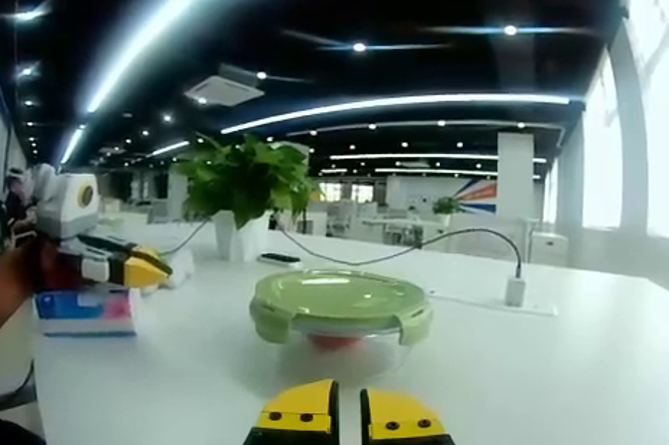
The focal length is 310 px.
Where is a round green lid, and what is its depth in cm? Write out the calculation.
Pixel: (402, 308)
Opposite edges: (251, 305), (430, 307)
Size in the image = √((430 - 251)² + (307 - 305)²) = 179 px
Actual size ≈ 15.1 cm
Depth = focal length · actual size / size in the image = 310 · 15.1 / 179 = 26.2 cm
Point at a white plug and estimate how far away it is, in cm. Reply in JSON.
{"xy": [515, 288], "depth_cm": 48.0}
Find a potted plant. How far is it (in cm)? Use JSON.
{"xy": [242, 180], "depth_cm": 64.0}
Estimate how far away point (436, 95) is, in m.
3.905
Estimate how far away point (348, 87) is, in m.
4.041
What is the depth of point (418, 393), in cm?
23.6
